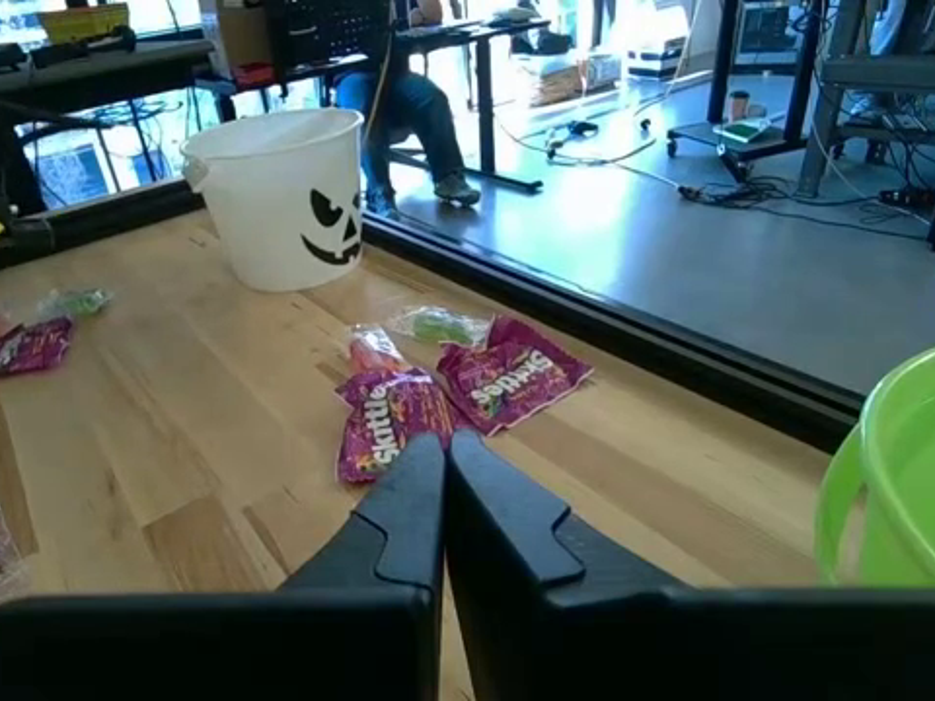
[INFO] the white bucket at [273, 162] forward offset from the fingertips along the gripper's pointing direction: 37 centimeters
[INFO] the lime green bucket at [918, 450] forward offset from the fingertips along the gripper's pointing direction: 5 centimeters
[INFO] the purple packet at [507, 378] forward offset from the fingertips along the gripper's pointing direction: 24 centimeters
[INFO] sideways offset of the lime green bucket at [918, 450] from fingertips: 13 centimeters to the right
[INFO] the purple packet at [507, 378] left-right offset from the jaws: 6 centimeters to the right
[INFO] lateral correction for the white bucket at [273, 162]: left
